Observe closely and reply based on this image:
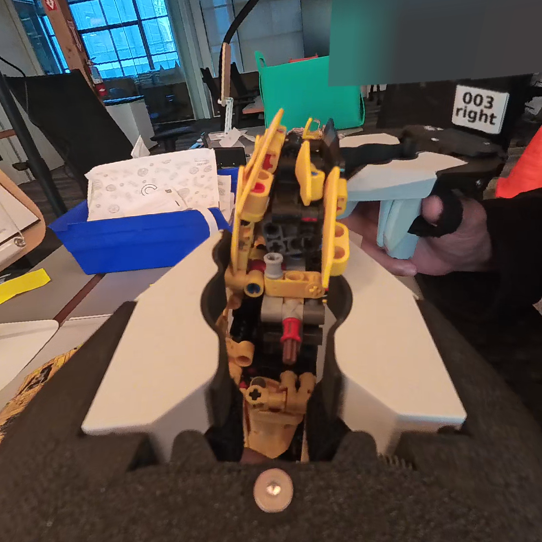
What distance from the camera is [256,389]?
4.85 inches

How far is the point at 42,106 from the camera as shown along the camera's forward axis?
116.2 centimetres

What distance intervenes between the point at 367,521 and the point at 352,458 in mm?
11

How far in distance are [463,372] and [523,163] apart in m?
2.432

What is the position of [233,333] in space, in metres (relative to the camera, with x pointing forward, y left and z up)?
(0.128, 0.014, -0.024)

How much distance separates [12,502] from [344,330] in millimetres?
69

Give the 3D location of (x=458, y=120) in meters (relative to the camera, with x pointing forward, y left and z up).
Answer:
(0.252, -0.150, 0.120)

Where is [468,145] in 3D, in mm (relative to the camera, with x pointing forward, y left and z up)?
(222, -139, 88)

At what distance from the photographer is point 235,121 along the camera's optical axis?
9.353 feet

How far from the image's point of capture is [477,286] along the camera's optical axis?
0.373m

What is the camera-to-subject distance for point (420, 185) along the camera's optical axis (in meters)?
0.184

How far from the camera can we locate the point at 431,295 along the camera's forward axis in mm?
383

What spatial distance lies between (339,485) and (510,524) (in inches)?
1.03

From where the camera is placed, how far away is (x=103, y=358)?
78 millimetres

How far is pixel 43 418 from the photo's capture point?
0.215ft

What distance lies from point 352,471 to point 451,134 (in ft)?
0.885

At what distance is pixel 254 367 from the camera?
0.128m
